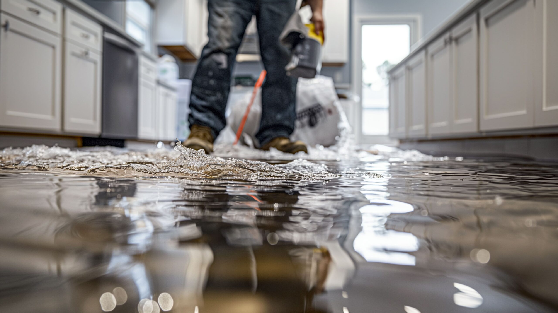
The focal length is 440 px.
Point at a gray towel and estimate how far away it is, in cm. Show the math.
Position in the image: (293, 31)
Opposite edges: (287, 47), (300, 14)
Span in pixels = √((300 - 287)² + (47 - 14)²) = 35 px
Actual span ≈ 15.0 cm
Depth = focal length × actual span / span in pixels = 440 × 15.0 / 35 = 188.6 cm
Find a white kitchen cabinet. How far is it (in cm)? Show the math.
Position in the image: (81, 74)
Opposite edges: (80, 15), (82, 133)
Span in pixels = √((82 - 80)² + (133 - 15)²) = 118 px
Actual span ≈ 80.8 cm
Depth = focal length × actual span / span in pixels = 440 × 80.8 / 118 = 301.3 cm
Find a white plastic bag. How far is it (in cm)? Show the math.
Position in the image: (307, 112)
Opposite edges: (228, 116), (339, 109)
Span in pixels = √((339 - 228)² + (116 - 109)²) = 111 px
Actual span ≈ 75.1 cm
Depth = focal length × actual span / span in pixels = 440 × 75.1 / 111 = 297.7 cm
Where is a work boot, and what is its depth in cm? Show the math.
Position in the image: (286, 145)
Opposite edges: (264, 144), (307, 149)
Span in pixels = √((307 - 264)² + (149 - 144)²) = 43 px
Actual span ≈ 18.7 cm
Depth = focal length × actual span / span in pixels = 440 × 18.7 / 43 = 191.3 cm
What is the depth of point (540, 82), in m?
2.022
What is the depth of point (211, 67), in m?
1.912
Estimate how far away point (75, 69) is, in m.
2.955
